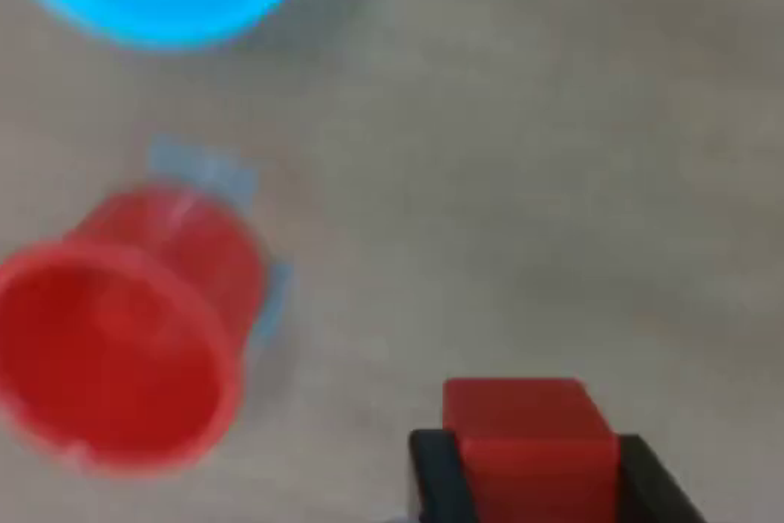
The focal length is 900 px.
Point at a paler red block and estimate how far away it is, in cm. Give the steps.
Location: (536, 443)
Endpoints: (461, 452), (618, 452)
Size in the image = 618 − 461 = 157 px
True size ≈ 2.4 cm
Depth = focal length × true size / size in the image = 900 × 2.4 / 157 = 13.8 cm
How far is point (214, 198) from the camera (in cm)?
35.7
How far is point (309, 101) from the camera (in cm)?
33.5
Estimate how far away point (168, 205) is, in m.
0.342
